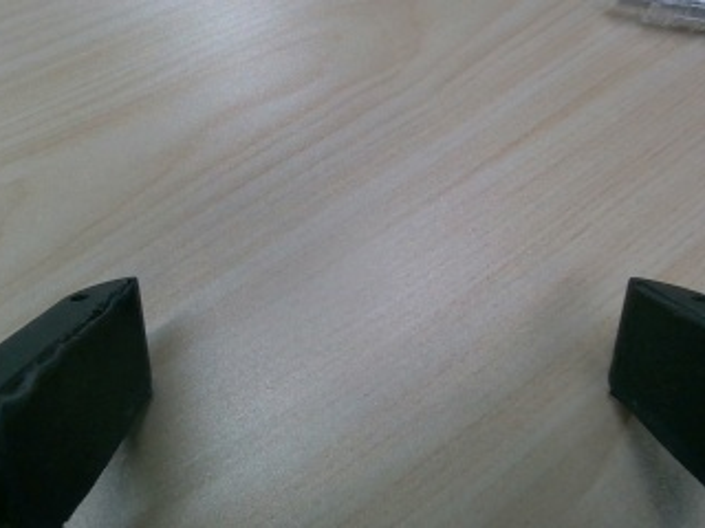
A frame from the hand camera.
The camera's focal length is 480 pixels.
The distance between the lens and the point at (679, 291) is 7.6 cm.
The segment joining the point at (490, 375) and the point at (679, 291) has a length of 3.8 cm.
The point at (653, 49) and the point at (490, 375) differ in depth, and the closer of them is the point at (490, 375).
Measured point to point, the point at (102, 276) and the point at (404, 315) are 6.9 cm apart.
Looking through the camera, the point at (404, 315) is about 10.5 cm away.
The 3D distance between the point at (53, 225) and the point at (653, 49) comes to 17.4 cm.
The estimated depth of the point at (53, 225) from the camera is 11.2 cm.
